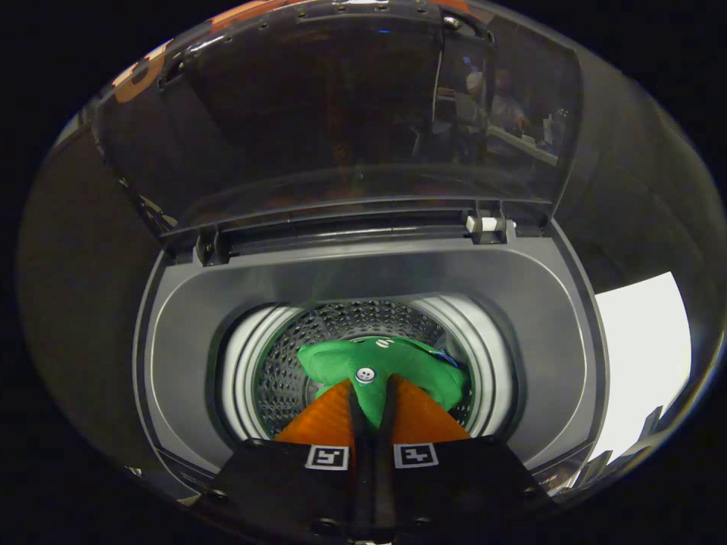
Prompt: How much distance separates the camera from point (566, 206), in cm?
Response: ~64.6 cm

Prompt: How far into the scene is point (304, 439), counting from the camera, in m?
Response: ~0.073 m

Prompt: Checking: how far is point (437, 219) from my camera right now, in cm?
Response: ~20.7 cm

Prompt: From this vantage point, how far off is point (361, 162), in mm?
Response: ~163 mm

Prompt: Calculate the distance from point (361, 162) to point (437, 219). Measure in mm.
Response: ~89 mm

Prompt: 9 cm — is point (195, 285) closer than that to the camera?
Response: No

